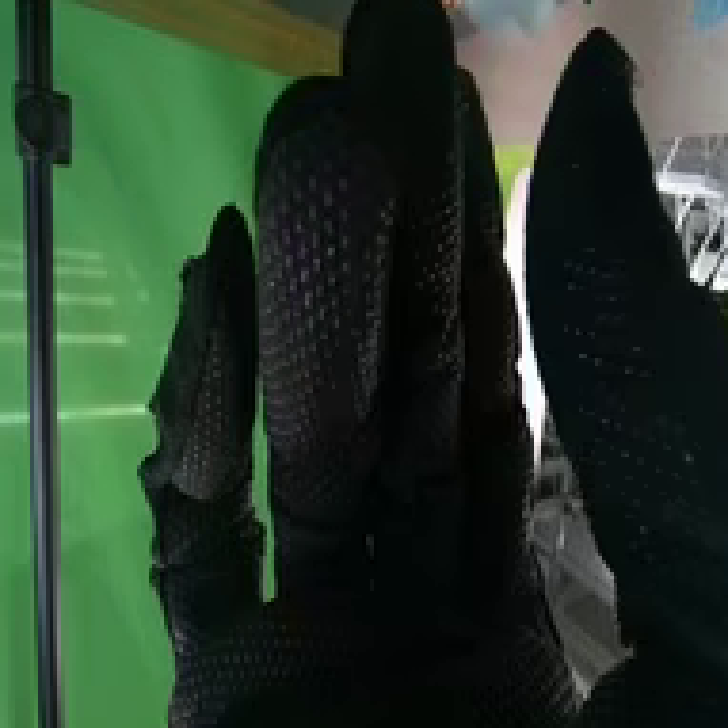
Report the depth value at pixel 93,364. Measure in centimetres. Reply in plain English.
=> Looks like 109.3cm.
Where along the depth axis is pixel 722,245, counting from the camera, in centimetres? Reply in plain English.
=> The camera is 273.4cm from pixel 722,245.
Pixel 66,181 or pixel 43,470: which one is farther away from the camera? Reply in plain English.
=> The more distant is pixel 66,181.
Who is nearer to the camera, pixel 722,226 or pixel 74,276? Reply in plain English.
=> That's pixel 74,276.
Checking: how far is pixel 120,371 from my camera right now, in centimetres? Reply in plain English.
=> Somewhere near 113.0cm.
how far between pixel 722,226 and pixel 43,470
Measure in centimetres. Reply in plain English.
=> roughly 337.5cm
